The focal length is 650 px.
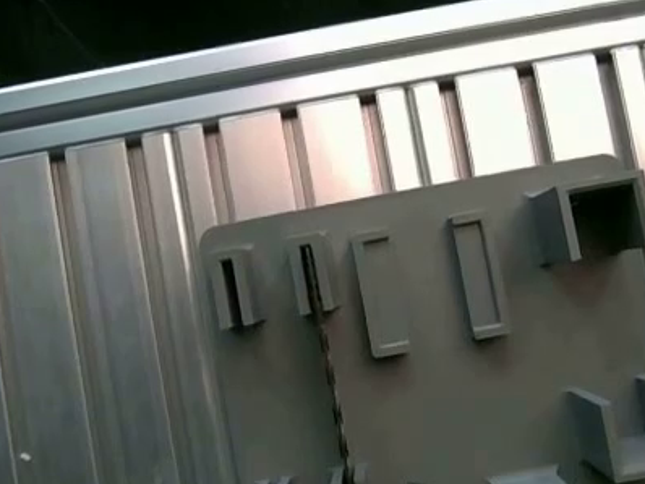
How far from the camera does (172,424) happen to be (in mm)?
312

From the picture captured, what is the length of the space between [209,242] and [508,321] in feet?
0.48

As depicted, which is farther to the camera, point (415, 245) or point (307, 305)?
point (415, 245)

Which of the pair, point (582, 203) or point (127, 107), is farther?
point (127, 107)

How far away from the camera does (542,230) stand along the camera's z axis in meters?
0.29

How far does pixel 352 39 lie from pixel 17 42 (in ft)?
3.45

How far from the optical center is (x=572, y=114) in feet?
1.03

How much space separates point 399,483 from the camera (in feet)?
0.98

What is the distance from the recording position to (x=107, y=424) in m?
0.31

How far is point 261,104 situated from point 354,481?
0.18m

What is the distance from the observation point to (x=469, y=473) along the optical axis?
298 mm

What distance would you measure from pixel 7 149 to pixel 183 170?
0.09 m

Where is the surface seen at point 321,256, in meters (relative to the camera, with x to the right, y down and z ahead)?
(0.000, 0.007, 0.288)

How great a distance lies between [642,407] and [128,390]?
0.24m

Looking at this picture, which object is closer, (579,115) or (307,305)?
(307,305)

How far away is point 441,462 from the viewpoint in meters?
0.30

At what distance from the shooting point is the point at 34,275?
0.32 m

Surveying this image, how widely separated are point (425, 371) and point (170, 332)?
0.12 meters

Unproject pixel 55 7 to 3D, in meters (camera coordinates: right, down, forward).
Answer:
(-0.481, -0.425, 1.174)

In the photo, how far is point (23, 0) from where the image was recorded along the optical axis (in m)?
1.18

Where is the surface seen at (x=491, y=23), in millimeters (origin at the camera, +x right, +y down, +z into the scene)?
(84, -109, 317)
